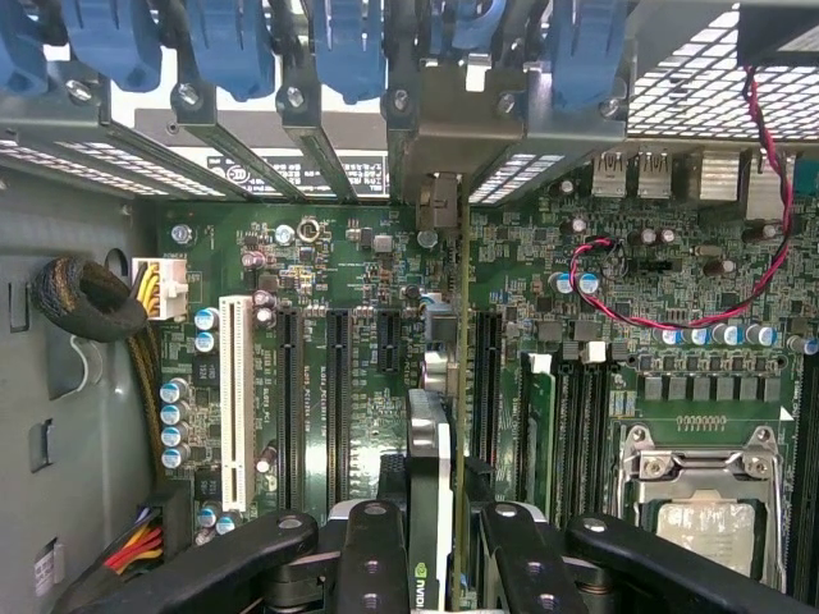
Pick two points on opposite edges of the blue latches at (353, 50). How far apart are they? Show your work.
Actual span ≈ 1.1 cm
Opposite edges: (314, 53), (381, 49)
Apparent span = √((381 − 314)² + (53 − 49)²) = 67 px
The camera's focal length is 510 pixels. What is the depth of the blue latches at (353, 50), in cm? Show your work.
Distance from the camera = focal length × actual span / apparent span = 510 × 1.1 / 67 = 8.4 cm
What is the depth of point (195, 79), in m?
0.094
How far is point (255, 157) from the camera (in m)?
0.131
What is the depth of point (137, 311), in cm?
16.9
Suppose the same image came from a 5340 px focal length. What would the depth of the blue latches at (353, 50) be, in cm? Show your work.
Distance from the camera = focal length × actual span / apparent span = 5340 × 1.1 / 67 = 87.7 cm
